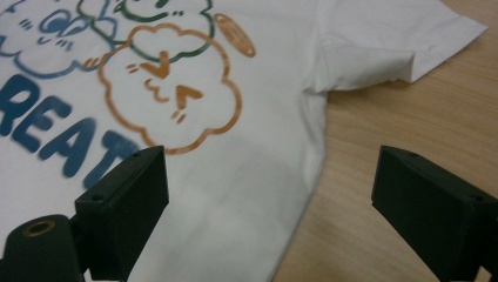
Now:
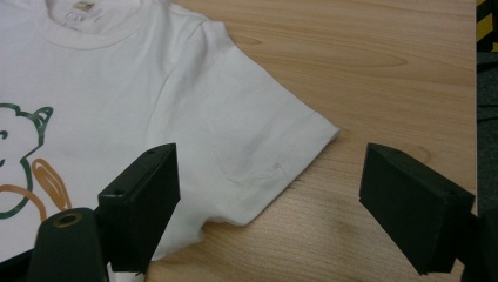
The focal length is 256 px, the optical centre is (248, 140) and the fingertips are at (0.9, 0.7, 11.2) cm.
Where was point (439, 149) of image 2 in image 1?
out of view
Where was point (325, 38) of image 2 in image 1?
out of view
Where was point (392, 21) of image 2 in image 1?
out of view
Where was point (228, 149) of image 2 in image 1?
[387, 32]
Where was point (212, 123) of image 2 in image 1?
[370, 12]
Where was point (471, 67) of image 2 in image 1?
out of view
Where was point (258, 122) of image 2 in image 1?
[410, 18]
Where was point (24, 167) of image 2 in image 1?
[205, 17]
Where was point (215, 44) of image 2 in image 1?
out of view
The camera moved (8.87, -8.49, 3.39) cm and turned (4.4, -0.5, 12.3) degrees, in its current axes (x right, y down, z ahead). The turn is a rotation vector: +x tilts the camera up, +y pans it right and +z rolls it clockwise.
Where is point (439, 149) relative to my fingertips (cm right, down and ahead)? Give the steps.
In image 1: out of view, so can't triangulate
Depth ~ 13.8 cm
Right of the camera = (x - centre x) * depth / focal length = (439 - 248) * 13.8 / 256 = 10.3 cm
Down from the camera = (y - centre y) * depth / focal length = (149 - 140) * 13.8 / 256 = 0.5 cm
From the fingertips = (right, down, depth) - fingertips = (10.3, 0.5, 13.8) - (0.9, 0.7, 11.2) = (9.4, -0.2, 2.6) cm
Between the fingers? no
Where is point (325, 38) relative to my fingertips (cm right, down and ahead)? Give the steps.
In image 1: out of view, so can't triangulate
Depth ~ 18.3 cm
Right of the camera = (x - centre x) * depth / focal length = (325 - 248) * 18.3 / 256 = 5.5 cm
Down from the camera = (y - centre y) * depth / focal length = (38 - 140) * 18.3 / 256 = -7.3 cm
From the fingertips = (right, down, depth) - fingertips = (5.5, -7.3, 18.3) - (0.9, 0.7, 11.2) = (4.6, -8.0, 7.1) cm
Between the fingers? no
